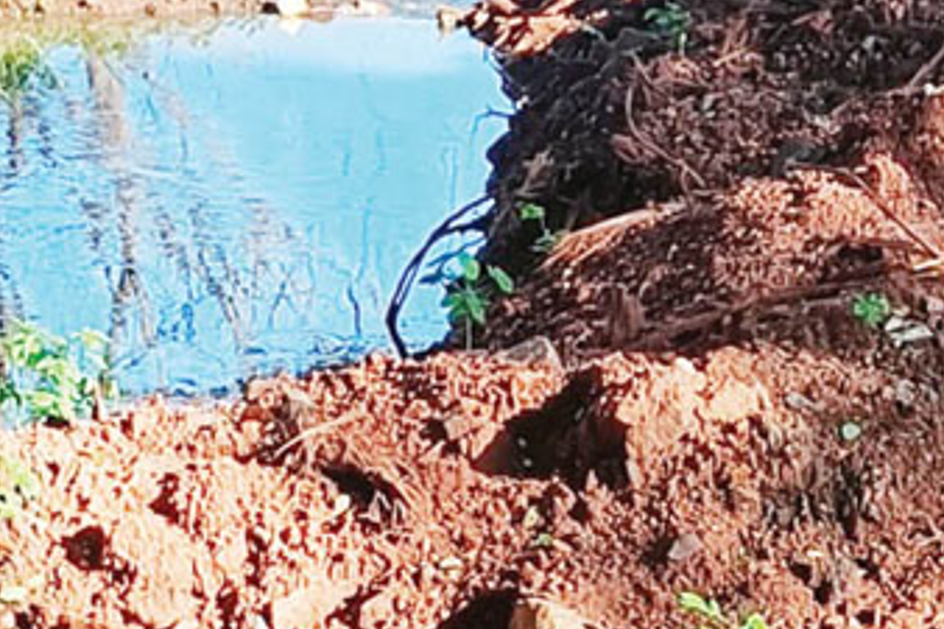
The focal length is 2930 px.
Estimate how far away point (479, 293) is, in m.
5.621
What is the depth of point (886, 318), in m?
4.602
